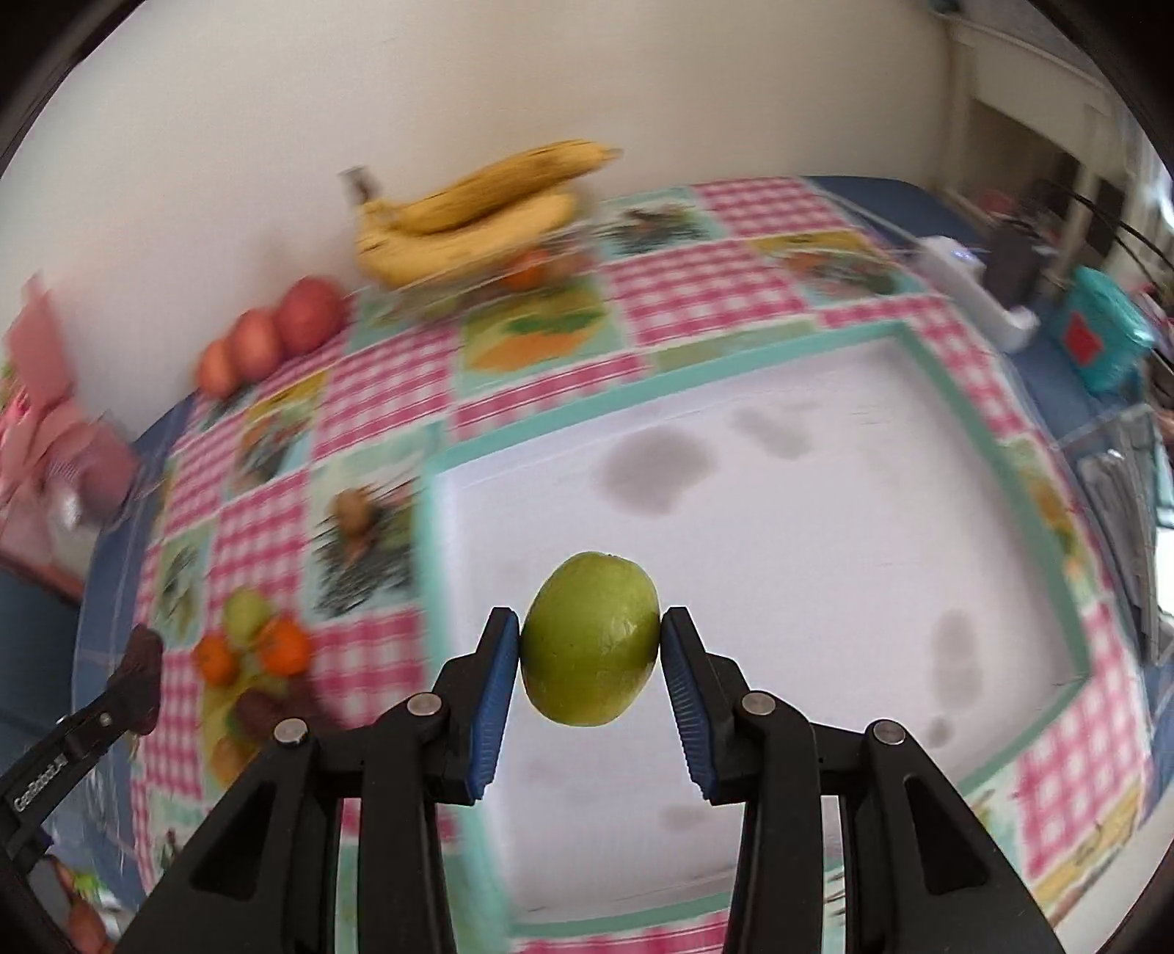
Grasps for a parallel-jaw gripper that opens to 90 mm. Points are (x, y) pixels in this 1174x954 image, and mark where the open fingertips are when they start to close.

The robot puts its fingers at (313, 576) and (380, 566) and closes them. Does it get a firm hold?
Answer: No

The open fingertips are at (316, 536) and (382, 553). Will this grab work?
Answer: No

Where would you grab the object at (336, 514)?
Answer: [[335, 547], [378, 485]]

